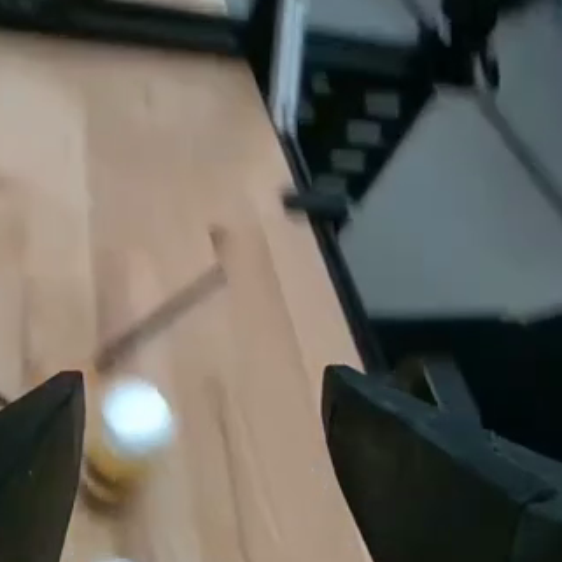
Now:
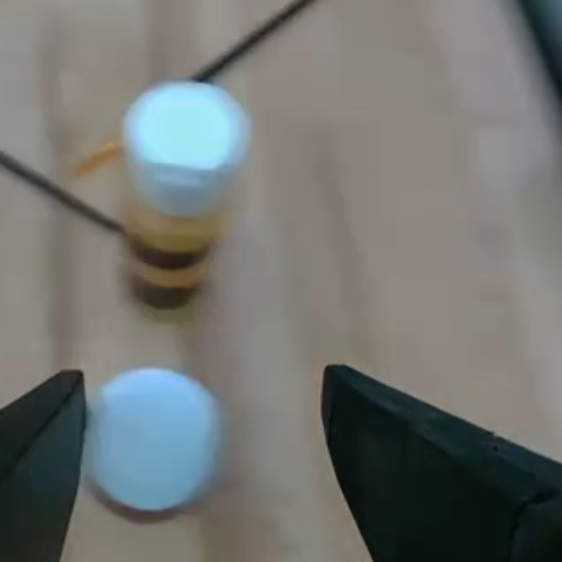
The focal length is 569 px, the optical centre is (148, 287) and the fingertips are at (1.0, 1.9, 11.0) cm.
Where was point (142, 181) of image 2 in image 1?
[104, 434]
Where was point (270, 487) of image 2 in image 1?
out of view
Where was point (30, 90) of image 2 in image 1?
[8, 334]
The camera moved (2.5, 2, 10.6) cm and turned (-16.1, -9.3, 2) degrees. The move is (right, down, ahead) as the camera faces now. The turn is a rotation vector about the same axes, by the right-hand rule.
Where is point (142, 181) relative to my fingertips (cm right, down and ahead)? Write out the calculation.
In image 1: (104, 434)
Lens distortion: small
Without the rotation = (104, 434) rotated by (16.1, 9.3, -2) degrees = (199, 271)
Parallax in y = 271 - 181 = 90 px
Pixels from centre = 271 - 287 = -16 px
Depth = (focal length * move down - pixels from centre * move ahead) / parallax = (569 * 2 - (-16) * 10.6) / 90 = (1138 - (-169.6)) / 90 = 1307.6 / 90 = 14.5 cm
Right of the camera = (x - centre x) * depth / focal length = (142 - 148) * 14.5 / 569 = -0.2 cm
Down from the camera = (y - centre y) * depth / focal length = (181 - 287) * 14.5 / 569 = -2.7 cm
Offset = (right, down, depth) - fingertips = (-0.2, -2.7, 14.5) - (1.0, 1.9, 11.0) = (-1.2, -4.6, 3.5) cm
Between the fingers? no
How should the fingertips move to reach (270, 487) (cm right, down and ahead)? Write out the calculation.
In image 1: out of view, so can't triangulate
Depth: about 20.1 cm
Right of the camera = (x - centre x) * depth / focal length = (270 - 148) * 20.1 / 569 = 4.3 cm
Down from the camera = (y - centre y) * depth / focal length = (487 - 287) * 20.1 / 569 = 7.1 cm
Offset = (right, down, depth) - fingertips = (4.3, 7.1, 20.1) - (1.0, 1.9, 11.0) = (3.3, 5.2, 9.1) cm
Between the fingers? no
